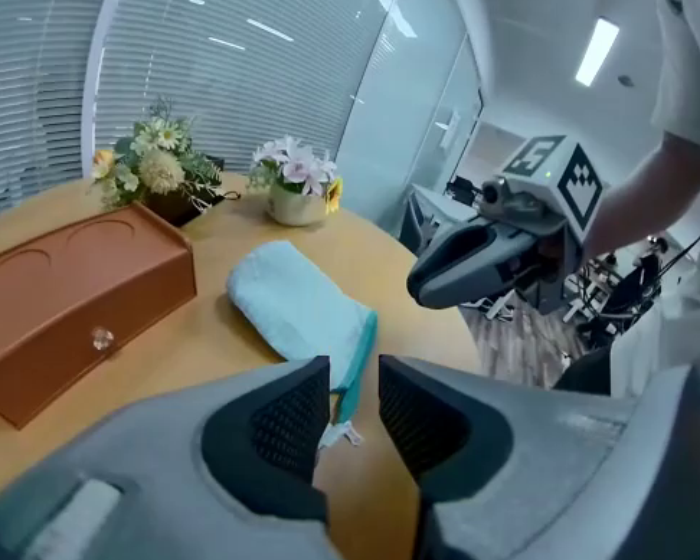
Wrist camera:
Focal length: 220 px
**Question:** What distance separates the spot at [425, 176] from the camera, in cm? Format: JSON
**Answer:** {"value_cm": 234.9}

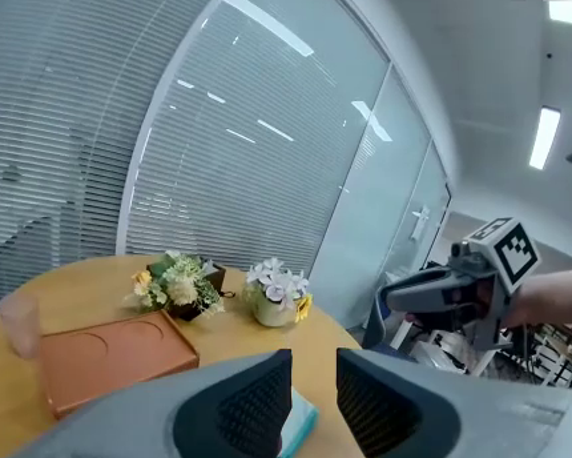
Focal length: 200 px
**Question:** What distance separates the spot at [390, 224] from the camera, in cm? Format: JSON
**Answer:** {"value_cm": 189.6}

